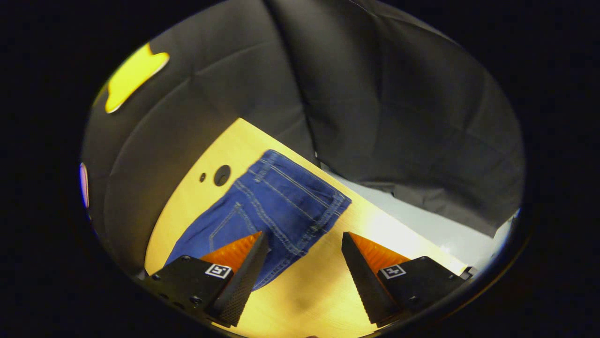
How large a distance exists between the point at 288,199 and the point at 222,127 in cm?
30.0

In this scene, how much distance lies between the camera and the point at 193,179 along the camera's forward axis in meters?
0.32

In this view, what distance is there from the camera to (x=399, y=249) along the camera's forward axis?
13.9cm

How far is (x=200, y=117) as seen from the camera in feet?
0.89

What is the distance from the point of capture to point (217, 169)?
1.002 ft

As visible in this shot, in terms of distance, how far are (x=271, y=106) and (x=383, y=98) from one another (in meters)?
0.34

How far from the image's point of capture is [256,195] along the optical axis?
0.23 meters

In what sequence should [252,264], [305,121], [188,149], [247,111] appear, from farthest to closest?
[305,121], [247,111], [188,149], [252,264]

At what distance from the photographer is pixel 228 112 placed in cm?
33.2

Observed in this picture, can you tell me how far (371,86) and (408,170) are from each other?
352 mm

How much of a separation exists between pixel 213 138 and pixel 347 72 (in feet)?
1.36

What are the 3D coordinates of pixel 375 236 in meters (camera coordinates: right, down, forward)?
(0.094, 0.092, 0.158)

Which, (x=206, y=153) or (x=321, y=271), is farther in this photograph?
(x=206, y=153)

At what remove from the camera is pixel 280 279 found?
0.520 ft

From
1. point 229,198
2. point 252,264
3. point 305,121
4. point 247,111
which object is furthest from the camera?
point 305,121

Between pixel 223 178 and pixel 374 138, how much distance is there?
0.48 m

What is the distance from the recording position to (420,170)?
0.40 m

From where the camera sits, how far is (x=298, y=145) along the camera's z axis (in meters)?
0.58

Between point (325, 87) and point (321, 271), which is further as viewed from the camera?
point (325, 87)

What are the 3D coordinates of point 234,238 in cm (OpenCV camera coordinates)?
(-10.5, 11.8, 20.1)

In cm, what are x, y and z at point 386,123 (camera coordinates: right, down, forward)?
(26.9, -17.5, 39.1)

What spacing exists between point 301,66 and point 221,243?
52.4cm
